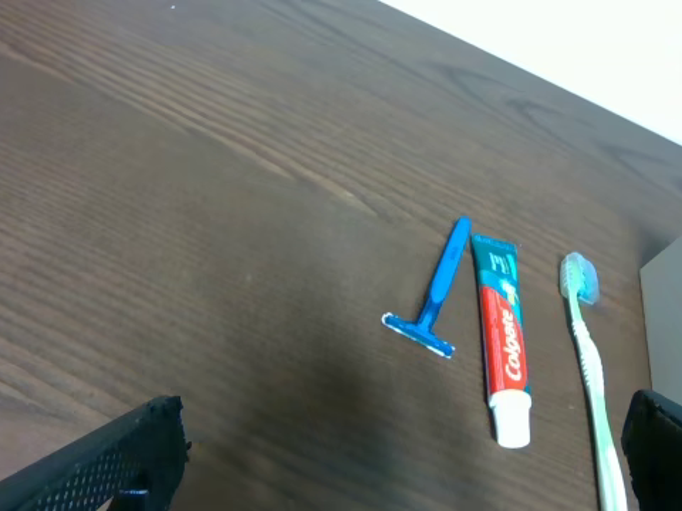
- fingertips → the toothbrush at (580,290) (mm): 264
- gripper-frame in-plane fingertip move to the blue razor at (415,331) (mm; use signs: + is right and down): 12, 81
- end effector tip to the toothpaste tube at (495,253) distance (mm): 234
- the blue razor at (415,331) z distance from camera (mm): 261
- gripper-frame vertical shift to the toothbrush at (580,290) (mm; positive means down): 92
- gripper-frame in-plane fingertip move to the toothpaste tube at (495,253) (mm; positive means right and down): 68, 65
